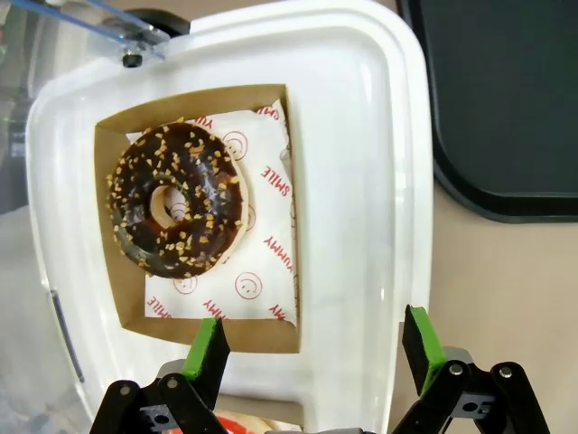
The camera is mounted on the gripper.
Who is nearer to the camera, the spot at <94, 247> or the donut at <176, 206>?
The donut at <176, 206> is closest.

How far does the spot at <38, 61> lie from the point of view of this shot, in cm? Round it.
Estimated at 23 cm.

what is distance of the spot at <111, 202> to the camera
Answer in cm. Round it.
18 cm or so.

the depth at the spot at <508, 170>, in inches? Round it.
6 in or so.

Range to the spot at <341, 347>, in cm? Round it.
Depth: 20 cm.

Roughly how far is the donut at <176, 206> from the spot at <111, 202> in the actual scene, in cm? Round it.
Around 4 cm.

